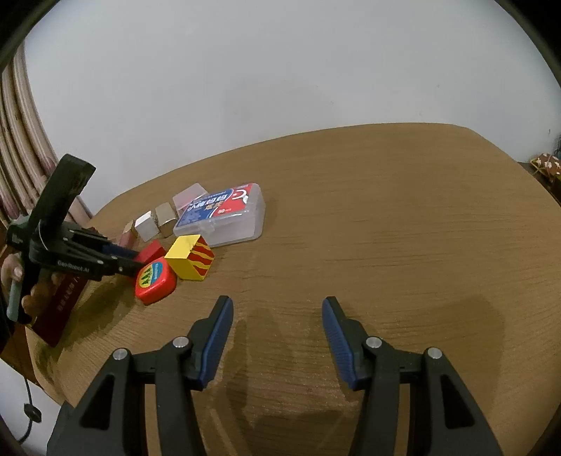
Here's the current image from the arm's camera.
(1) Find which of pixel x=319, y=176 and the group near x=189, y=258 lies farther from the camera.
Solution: Pixel x=319, y=176
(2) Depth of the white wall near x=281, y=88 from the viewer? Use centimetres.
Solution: 43.9 cm
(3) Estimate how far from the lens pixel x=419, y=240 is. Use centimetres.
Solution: 14.6 cm
